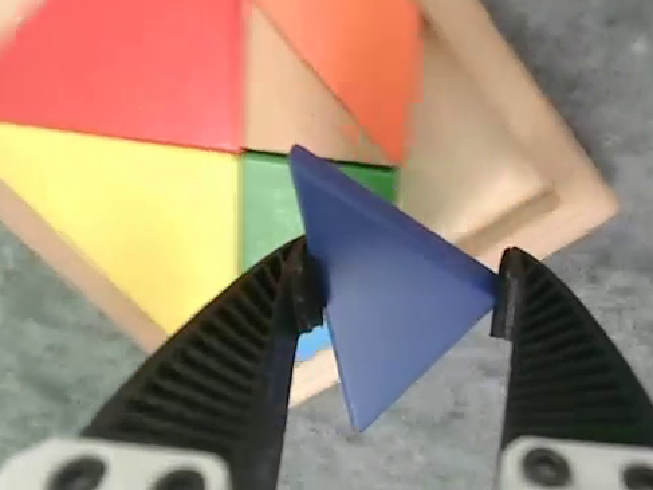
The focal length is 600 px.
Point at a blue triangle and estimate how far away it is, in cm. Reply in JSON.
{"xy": [405, 294], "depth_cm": 11.7}
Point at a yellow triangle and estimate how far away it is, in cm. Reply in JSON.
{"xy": [146, 208], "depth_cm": 14.9}
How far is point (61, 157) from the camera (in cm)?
14.4
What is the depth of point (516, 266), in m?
0.117
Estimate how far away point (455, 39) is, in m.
0.130
